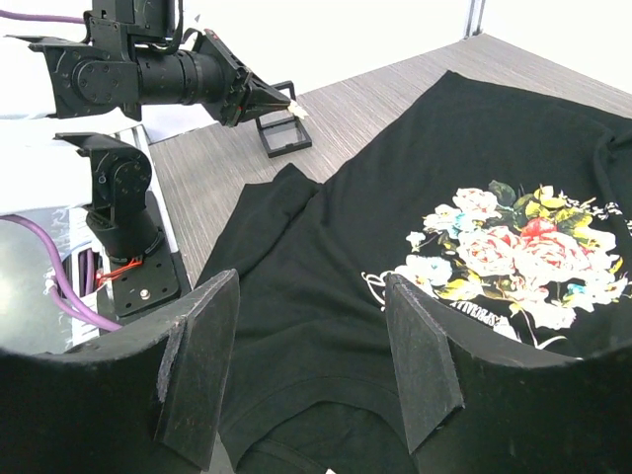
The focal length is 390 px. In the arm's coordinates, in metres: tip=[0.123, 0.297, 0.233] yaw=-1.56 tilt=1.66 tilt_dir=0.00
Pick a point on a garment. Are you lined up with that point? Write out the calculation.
Garment: pixel (490, 197)
Spot straight below the gripper: (347, 451)
Error right in the picture ≈ 0.188 m
Error up in the picture ≈ 0.274 m
Picture right, in the arm's axes = (cos(yaw), sin(yaw)) = (cos(-1.56), sin(-1.56)) = (0.011, -1.000)
Picture up, in the arm's axes = (-sin(yaw), cos(yaw)) = (1.000, 0.011)
Move = error right · picture right + error up · picture up = 0.188 · (0.011, -1.000) + 0.274 · (1.000, 0.011) = (0.276, -0.185) m
Goal = tip + move = (0.123, 0.297) + (0.276, -0.185) = (0.399, 0.112) m
Length of the move = √(0.276² + (-0.185)²) = 0.332 m
Lined up (within 0.02 m)? 0.332 ≥ 0.02, so no
